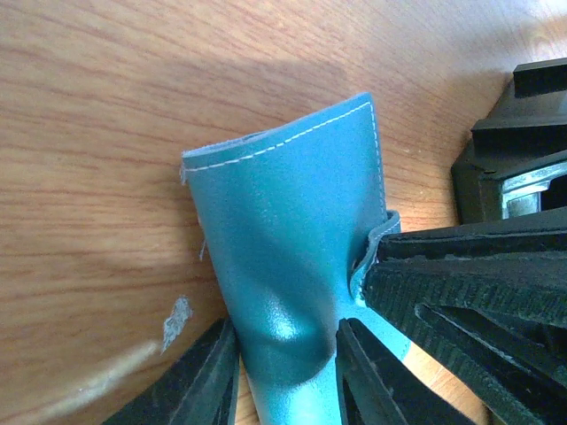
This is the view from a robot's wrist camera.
more distant: point 290,150 or point 541,62 - Point 541,62
point 93,91 distance from viewpoint - 6.8 cm
depth of point 410,331 - 9.8 cm
distance from point 93,91 to point 363,244 - 8.2 cm
point 75,50 range from camera - 6.5 cm
